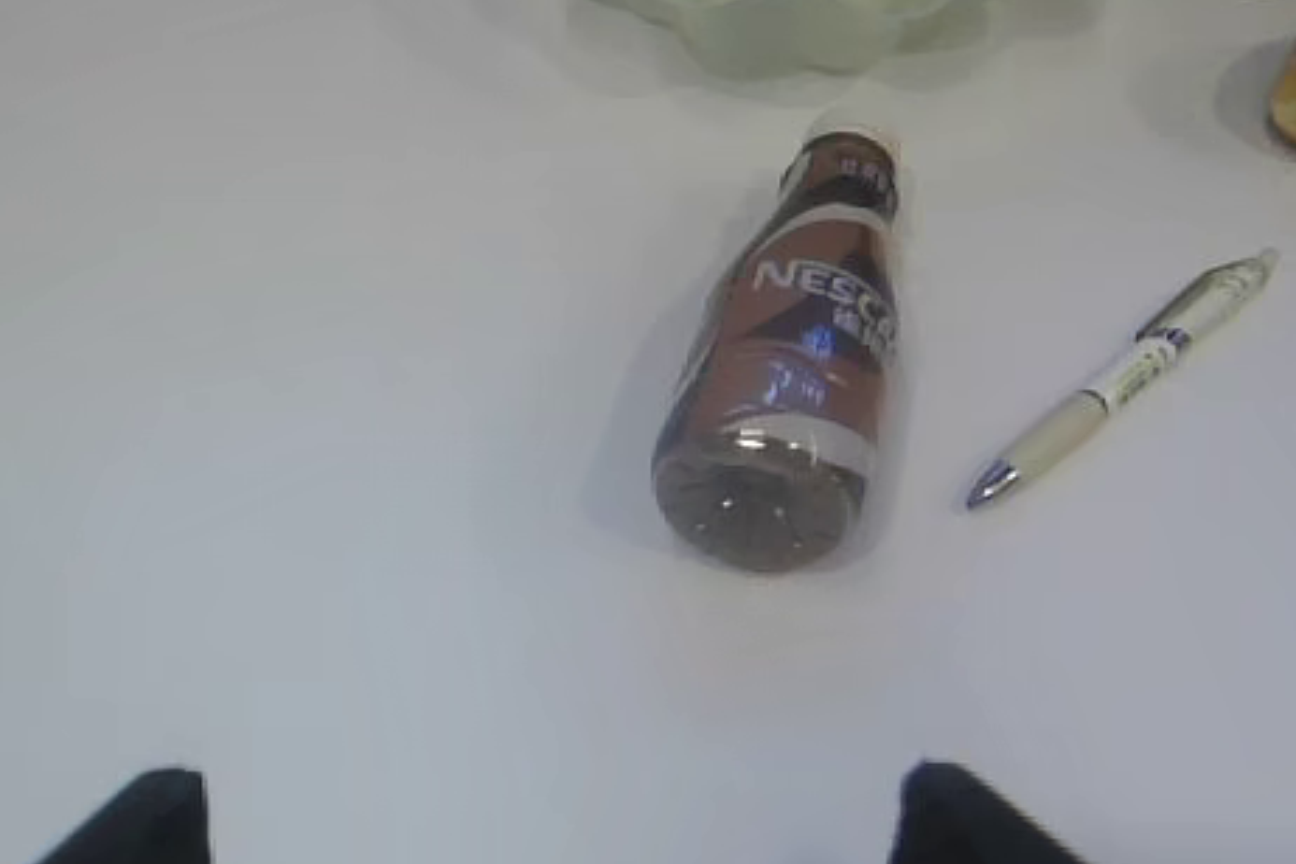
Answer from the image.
Hey, how wide's the coffee?
(A) 12.7 centimetres
(B) 8.3 centimetres
(C) 5.4 centimetres
-> C
